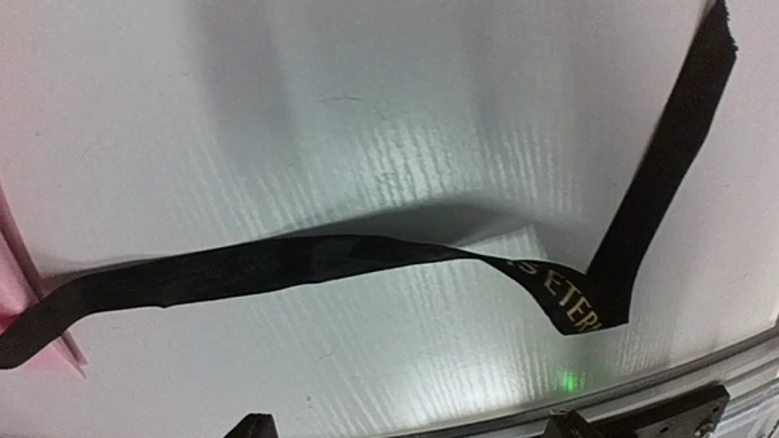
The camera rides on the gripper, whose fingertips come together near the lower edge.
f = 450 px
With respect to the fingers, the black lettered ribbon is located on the right.
